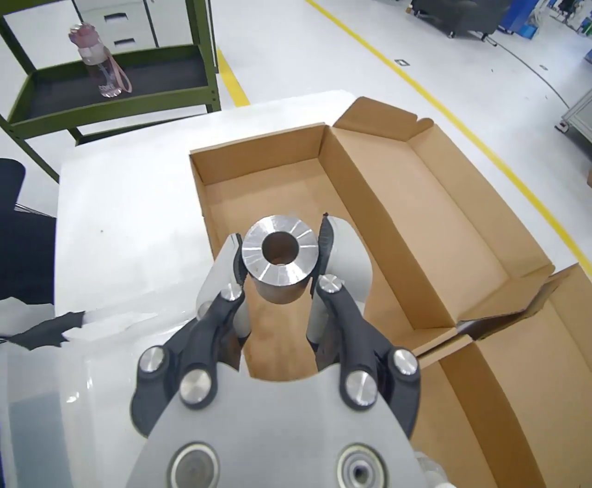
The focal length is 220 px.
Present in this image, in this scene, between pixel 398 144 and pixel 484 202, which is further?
pixel 398 144

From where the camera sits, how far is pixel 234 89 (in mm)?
1535

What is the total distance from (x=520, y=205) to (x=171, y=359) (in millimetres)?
1823

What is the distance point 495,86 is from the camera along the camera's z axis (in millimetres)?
1884

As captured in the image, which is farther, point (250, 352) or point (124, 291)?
point (124, 291)

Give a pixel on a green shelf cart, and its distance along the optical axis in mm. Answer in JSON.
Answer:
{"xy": [154, 99], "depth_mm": 674}

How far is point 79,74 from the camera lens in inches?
30.24

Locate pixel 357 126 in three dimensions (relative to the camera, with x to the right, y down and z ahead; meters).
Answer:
(0.112, -0.176, 0.353)

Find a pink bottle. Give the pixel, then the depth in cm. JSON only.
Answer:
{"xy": [99, 62], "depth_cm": 65.5}

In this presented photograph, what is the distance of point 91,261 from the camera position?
0.29 metres

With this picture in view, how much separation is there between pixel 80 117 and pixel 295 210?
30.82 inches

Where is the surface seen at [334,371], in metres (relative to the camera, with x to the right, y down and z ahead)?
(0.013, 0.039, 0.062)

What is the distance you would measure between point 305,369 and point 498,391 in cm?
19.3

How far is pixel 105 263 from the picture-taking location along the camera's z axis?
0.29m

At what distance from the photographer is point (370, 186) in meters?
0.29

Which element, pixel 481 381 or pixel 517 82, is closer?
pixel 481 381

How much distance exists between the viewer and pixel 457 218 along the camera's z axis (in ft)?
1.13

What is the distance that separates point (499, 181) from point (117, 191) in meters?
1.86

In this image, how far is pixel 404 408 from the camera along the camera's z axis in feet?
0.19
